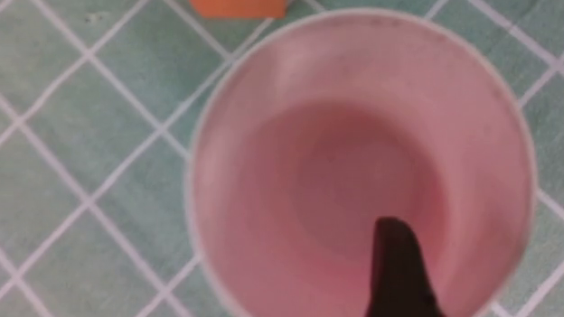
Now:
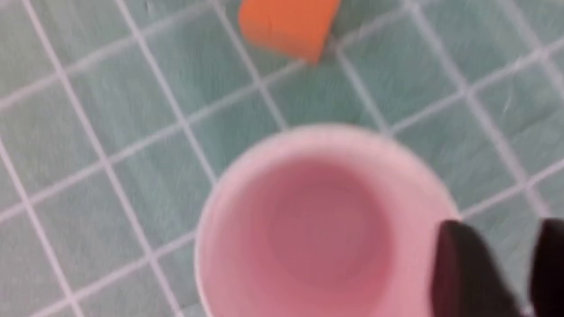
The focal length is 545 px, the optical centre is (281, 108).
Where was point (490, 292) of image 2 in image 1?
on the gripper
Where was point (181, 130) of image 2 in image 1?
[160, 138]
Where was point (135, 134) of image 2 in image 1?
[116, 159]
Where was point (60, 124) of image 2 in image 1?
[34, 176]
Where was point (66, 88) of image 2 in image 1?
[31, 136]
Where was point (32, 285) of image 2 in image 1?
out of view
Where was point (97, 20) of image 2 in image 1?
[44, 57]
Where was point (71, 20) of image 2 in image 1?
[18, 66]
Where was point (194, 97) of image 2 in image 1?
[168, 101]
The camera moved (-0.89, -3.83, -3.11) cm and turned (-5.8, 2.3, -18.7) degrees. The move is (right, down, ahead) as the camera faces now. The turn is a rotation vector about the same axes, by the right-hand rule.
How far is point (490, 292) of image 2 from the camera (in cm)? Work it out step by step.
Match in image 1: it moves with the camera, so can't triangulate
Estimated depth: about 8.3 cm
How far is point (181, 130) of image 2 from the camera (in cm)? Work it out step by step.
Match in image 1: (160, 138)
Lens distortion: small
With the camera's turn undone = (160, 138) rotated by (5.8, -2.3, 18.7) degrees = (142, 39)
Parallax in y = 39 - 130 = -91 px
Pixels from centre = 39 - 108 = -69 px
Depth = (focal length * move down - pixels from centre * move ahead) / parallax = (545 * (-3.83) - (-69) * (-3.11)) / (-91) = (-2087.35 - 214.59) / (-91) = -2301.94 / (-91) = 25.3 cm
